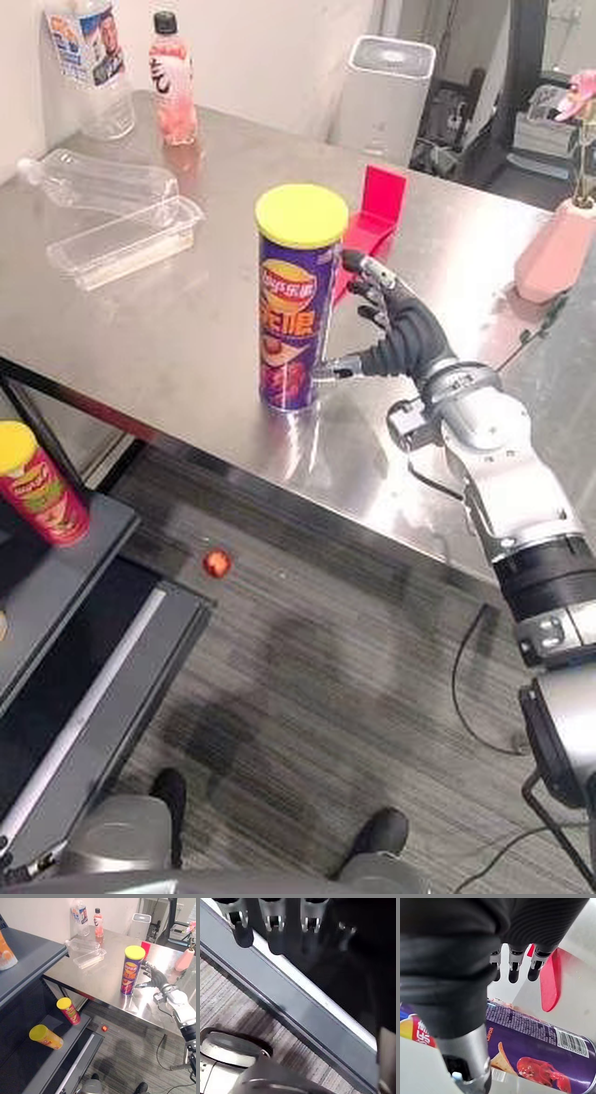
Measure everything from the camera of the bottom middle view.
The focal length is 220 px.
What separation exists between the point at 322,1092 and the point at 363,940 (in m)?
0.087

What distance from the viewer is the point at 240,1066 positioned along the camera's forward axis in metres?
0.252

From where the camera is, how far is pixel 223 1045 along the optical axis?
26.1 centimetres

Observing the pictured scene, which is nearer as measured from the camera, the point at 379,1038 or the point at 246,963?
the point at 379,1038

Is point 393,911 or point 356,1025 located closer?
point 393,911

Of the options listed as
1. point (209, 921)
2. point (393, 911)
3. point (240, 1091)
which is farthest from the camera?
point (209, 921)

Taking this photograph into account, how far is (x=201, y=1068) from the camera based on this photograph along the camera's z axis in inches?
9.47

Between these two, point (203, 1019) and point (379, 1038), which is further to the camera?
point (203, 1019)

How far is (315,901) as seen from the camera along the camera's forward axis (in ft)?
0.443

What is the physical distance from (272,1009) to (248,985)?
0.253 ft

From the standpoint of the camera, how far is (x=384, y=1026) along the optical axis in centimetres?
7.4

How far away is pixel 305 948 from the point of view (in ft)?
0.603

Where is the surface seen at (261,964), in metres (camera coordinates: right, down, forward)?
(-0.085, -0.073, 0.516)

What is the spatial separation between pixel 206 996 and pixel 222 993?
4.2 centimetres

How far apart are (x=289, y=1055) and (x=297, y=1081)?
489mm

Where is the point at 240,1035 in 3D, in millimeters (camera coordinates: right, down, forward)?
(-152, 106, 580)

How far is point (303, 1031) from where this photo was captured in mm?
510

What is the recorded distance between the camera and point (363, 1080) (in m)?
0.519

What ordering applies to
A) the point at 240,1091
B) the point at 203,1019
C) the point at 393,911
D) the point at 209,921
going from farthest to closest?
the point at 203,1019 > the point at 209,921 > the point at 240,1091 > the point at 393,911

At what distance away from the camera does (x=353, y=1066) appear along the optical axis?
0.516m

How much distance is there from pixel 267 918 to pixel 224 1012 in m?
0.470

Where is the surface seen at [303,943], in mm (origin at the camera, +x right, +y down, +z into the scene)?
(5, -43, 179)

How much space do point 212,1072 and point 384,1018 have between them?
0.723 feet
